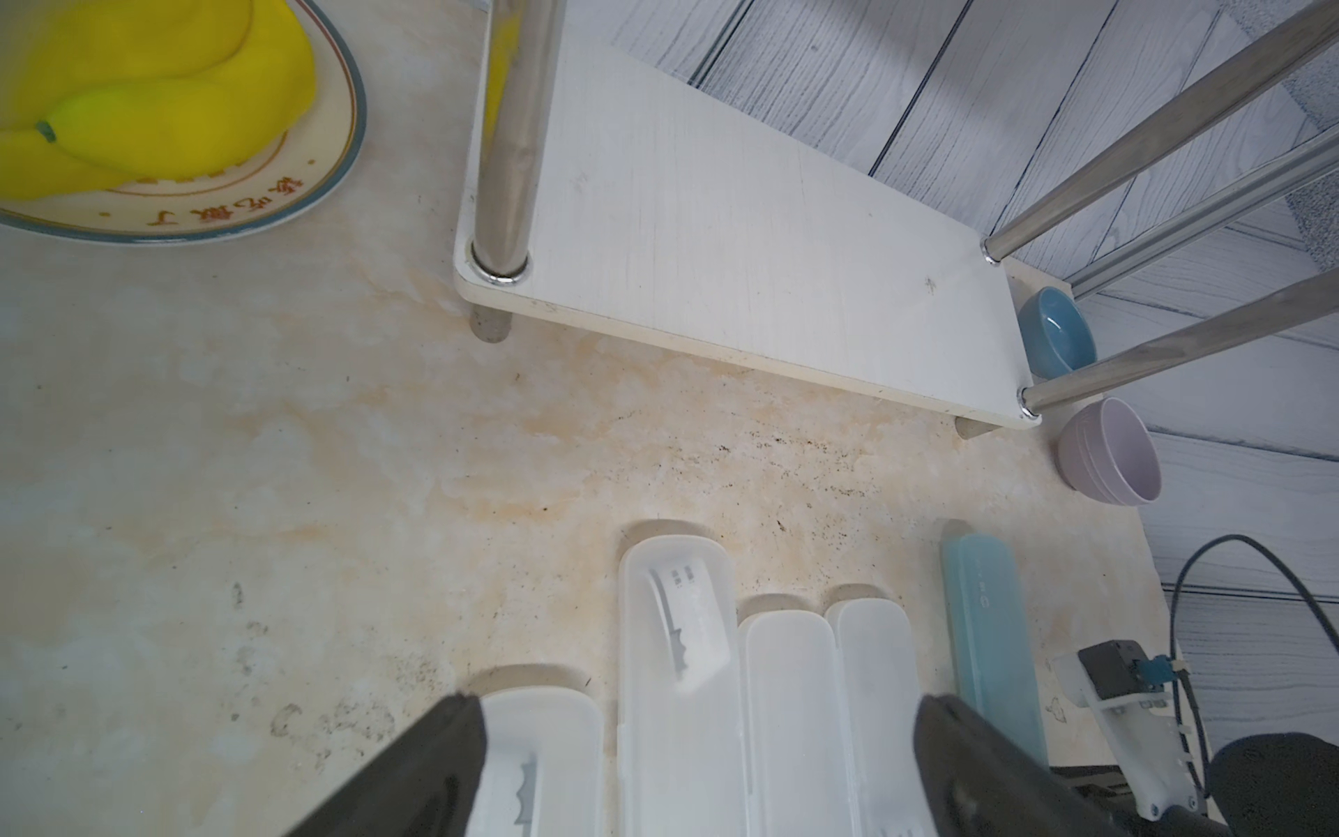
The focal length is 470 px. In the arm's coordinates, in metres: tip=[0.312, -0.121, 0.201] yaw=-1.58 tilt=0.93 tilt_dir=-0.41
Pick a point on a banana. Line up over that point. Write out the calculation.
Banana: at (169, 129)
Where the gripper would land: (524, 663)
Error right in the picture ≈ -0.176 m
Error up in the picture ≈ 0.202 m
Picture right, in the arm's axes = (cos(yaw), sin(yaw)) = (cos(-1.58), sin(-1.58)) = (-0.009, -1.000)
Picture up, in the arm's axes = (-sin(yaw), cos(yaw)) = (1.000, -0.009)
Move = error right × picture right + error up × picture up = -0.176 × (-0.009, -1.000) + 0.202 × (1.000, -0.009) = (0.204, 0.174) m
New position = tip + move = (0.312, -0.121) + (0.204, 0.174) = (0.516, 0.053) m
Distance to move = √(0.204² + 0.174²) = 0.268 m
Lined up before moving (within 0.02 m)? 0.268 ≥ 0.02, so no
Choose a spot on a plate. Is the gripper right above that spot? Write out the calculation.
Plate: at (244, 199)
Where the gripper would land: (524, 663)
Error right in the picture ≈ -0.164 m
Error up in the picture ≈ 0.211 m
Picture right, in the arm's axes = (cos(yaw), sin(yaw)) = (cos(-1.58), sin(-1.58)) = (-0.009, -1.000)
Picture up, in the arm's axes = (-sin(yaw), cos(yaw)) = (1.000, -0.009)
Move = error right × picture right + error up × picture up = -0.164 × (-0.009, -1.000) + 0.211 × (1.000, -0.009) = (0.212, 0.162) m
New position = tip + move = (0.312, -0.121) + (0.212, 0.162) = (0.524, 0.041) m
Distance to move = √(0.212² + 0.162²) = 0.267 m
Lined up (within 0.02 m)? 0.267 ≥ 0.02, so no
